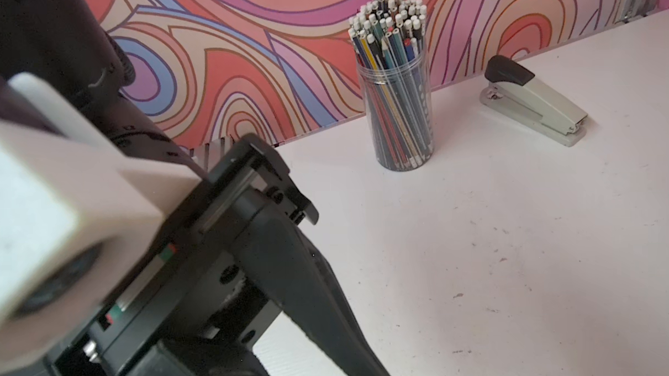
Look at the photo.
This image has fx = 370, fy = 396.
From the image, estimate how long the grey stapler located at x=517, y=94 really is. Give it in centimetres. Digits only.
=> 14.4
